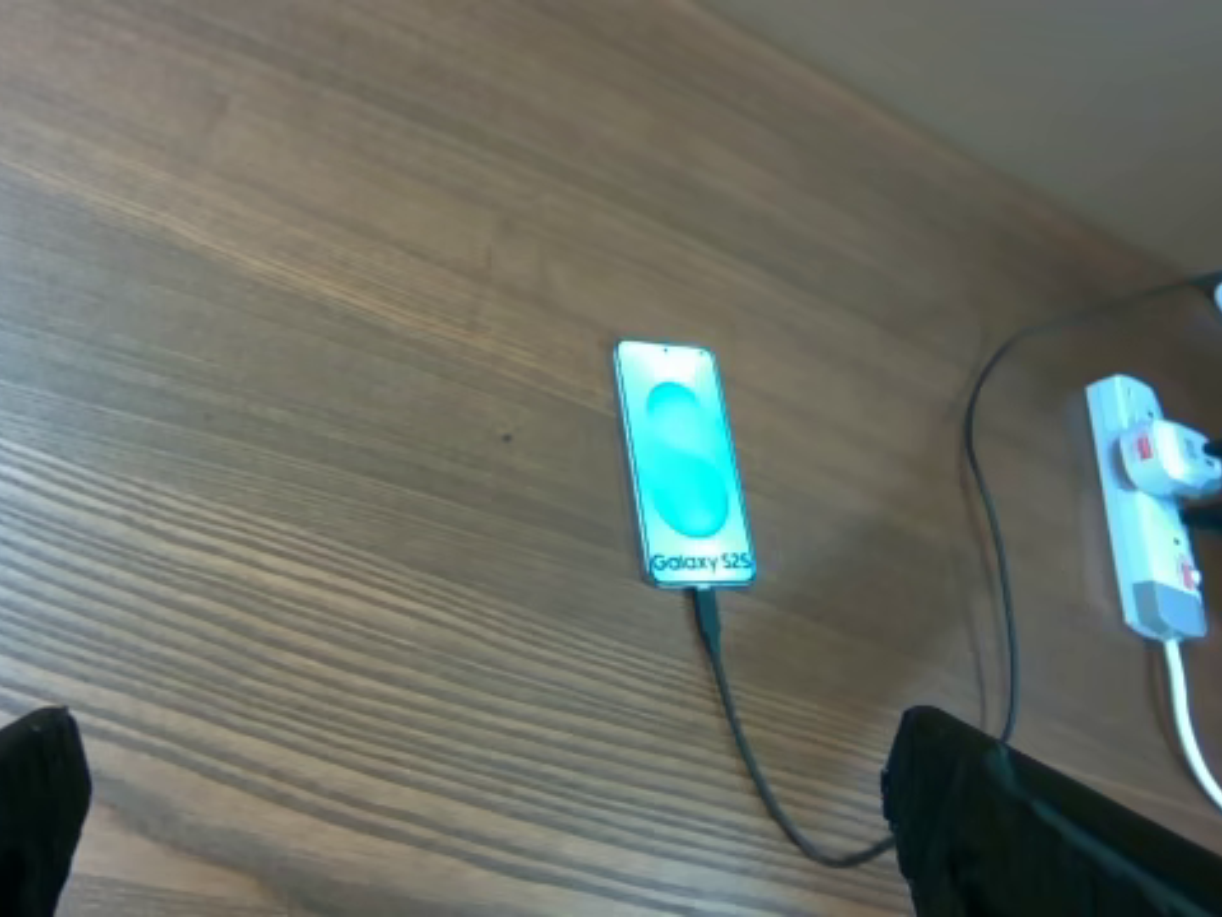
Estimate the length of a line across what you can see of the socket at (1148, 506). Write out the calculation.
Physical size ≈ 5.0 cm
Edges: (1105, 514), (1175, 502)
Apparent size = √((1175 - 1105)² + (514 - 502)²) = 71 px
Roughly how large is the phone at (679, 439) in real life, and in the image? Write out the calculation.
Physical size ≈ 14.3 cm
Edges: (665, 345), (702, 585)
Apparent size = √((702 - 665)² + (585 - 345)²) = 243 px
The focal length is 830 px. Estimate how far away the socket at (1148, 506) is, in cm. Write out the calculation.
Depth = focal length · physical size / apparent size = 830 · 5.0 / 71 = 58.5 cm
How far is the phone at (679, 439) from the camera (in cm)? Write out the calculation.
Depth = focal length · physical size / apparent size = 830 · 14.3 / 243 = 48.8 cm
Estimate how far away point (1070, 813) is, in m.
0.068
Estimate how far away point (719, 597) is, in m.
0.454
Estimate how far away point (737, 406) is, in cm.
50.7
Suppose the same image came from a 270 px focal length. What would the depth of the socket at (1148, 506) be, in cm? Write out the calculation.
Depth = focal length · physical size / apparent size = 270 · 5.0 / 71 = 19.0 cm
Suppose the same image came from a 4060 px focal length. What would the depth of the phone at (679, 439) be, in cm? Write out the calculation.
Depth = focal length · physical size / apparent size = 4060 · 14.3 / 243 = 238.9 cm
